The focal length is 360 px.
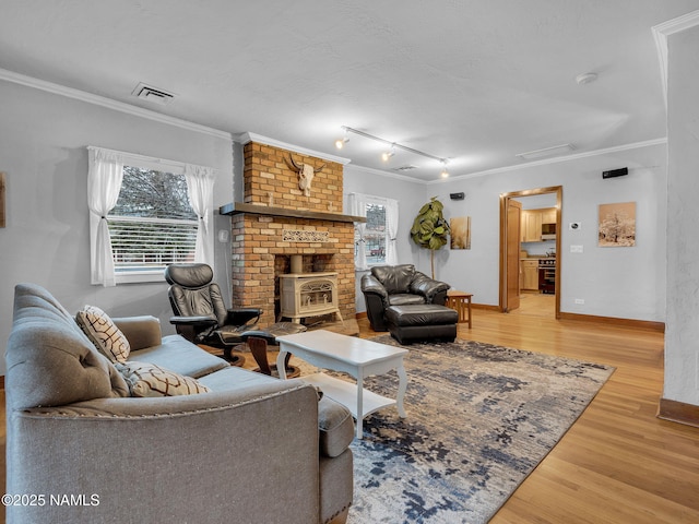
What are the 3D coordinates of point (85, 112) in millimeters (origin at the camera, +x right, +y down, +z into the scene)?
(-2508, -1418, 3408)

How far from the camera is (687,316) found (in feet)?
7.39

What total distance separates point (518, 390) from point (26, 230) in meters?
4.33

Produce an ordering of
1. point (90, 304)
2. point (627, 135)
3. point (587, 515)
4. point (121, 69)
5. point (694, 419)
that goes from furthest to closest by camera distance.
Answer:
point (627, 135)
point (90, 304)
point (121, 69)
point (694, 419)
point (587, 515)

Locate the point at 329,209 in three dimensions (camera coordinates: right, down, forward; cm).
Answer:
(-30, -80, 539)

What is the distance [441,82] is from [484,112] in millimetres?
944

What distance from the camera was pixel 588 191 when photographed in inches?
214

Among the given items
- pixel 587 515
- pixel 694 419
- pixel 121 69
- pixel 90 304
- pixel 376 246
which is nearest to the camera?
pixel 587 515

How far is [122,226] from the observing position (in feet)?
12.1

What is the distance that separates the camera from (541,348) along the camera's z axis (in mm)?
4070

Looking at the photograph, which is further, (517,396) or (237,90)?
(237,90)

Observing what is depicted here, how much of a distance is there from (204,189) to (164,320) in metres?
1.56

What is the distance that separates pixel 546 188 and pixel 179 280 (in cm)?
557

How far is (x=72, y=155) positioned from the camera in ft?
10.9

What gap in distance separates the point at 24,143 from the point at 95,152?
1.65ft

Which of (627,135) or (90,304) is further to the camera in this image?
(627,135)

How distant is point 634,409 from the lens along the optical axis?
2.48 meters

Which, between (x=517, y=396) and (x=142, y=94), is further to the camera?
(x=142, y=94)

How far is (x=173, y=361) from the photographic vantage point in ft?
7.01

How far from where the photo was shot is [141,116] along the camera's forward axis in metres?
3.75

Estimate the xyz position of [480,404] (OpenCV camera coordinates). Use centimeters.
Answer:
(94, 102, 257)

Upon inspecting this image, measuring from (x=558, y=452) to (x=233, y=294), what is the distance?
372 cm

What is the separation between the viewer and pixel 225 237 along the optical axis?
4.47m
